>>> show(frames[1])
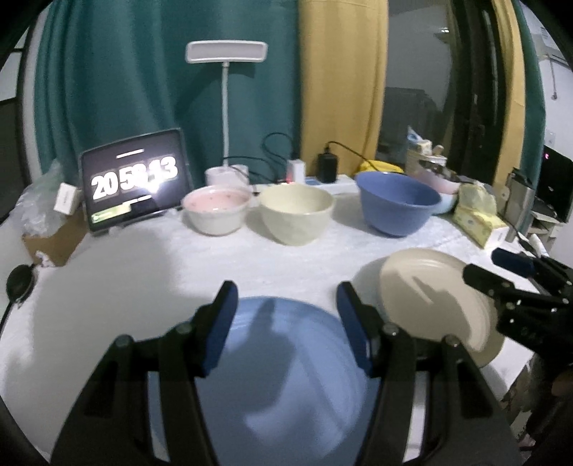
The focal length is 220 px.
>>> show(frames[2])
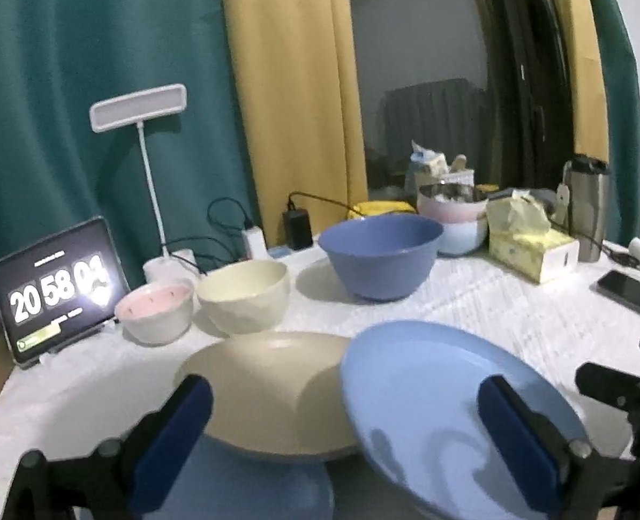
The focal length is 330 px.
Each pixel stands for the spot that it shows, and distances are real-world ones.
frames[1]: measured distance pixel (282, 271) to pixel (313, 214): 3.4 inches
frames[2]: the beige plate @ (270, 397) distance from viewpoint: 10.4 inches
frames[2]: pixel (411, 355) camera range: 9.2 inches
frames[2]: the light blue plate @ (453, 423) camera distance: 7.0 inches
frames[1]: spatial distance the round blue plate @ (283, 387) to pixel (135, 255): 11.7 inches
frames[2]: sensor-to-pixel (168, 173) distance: 20.0 inches
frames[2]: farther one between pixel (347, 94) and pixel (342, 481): pixel (347, 94)
